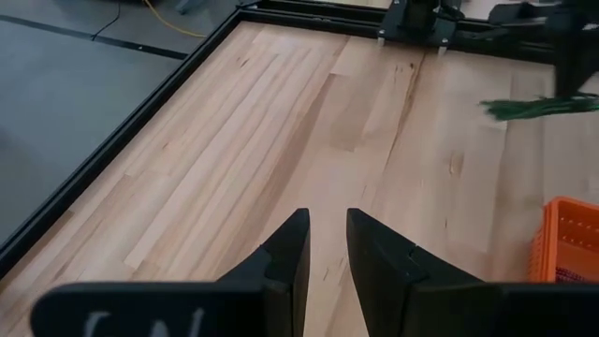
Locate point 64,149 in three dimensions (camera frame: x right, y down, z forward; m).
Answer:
(-1.411, -0.131, 1.778)

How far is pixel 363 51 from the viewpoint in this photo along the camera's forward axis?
55.2 centimetres

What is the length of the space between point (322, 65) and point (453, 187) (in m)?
0.309

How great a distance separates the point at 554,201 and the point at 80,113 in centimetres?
239.8

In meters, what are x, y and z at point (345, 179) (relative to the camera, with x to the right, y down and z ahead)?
(0.058, 0.010, 0.400)

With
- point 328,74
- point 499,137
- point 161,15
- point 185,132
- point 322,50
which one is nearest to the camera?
point 499,137

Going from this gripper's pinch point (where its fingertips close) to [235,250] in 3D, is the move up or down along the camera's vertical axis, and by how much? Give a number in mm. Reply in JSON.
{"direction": "down", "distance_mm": 75}

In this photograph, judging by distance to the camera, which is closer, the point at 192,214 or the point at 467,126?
the point at 192,214

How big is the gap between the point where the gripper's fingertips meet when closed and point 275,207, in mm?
283

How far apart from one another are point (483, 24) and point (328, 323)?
1.798ft

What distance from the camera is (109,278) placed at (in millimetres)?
357

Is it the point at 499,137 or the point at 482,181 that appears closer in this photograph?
the point at 482,181

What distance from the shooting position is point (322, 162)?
420mm

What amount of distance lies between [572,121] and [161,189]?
578mm

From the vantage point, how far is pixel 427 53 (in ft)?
1.732

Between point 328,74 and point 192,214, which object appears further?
point 328,74

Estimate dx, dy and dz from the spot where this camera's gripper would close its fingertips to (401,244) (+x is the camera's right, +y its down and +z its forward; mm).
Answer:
(15, -1, -35)

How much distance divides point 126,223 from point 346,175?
29.8cm

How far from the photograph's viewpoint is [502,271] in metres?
0.315

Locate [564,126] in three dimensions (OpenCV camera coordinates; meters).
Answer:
(0.360, -0.061, 0.410)

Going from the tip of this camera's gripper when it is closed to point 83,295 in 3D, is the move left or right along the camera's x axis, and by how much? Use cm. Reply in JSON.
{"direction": "left", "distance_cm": 3.5}

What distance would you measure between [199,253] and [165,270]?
1.71 inches

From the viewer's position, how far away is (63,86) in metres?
2.142

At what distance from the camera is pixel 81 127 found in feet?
6.138

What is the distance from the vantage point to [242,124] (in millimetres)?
478

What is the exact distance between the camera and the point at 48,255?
1.259 feet

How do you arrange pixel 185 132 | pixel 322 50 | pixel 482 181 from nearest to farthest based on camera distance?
pixel 482 181 → pixel 185 132 → pixel 322 50
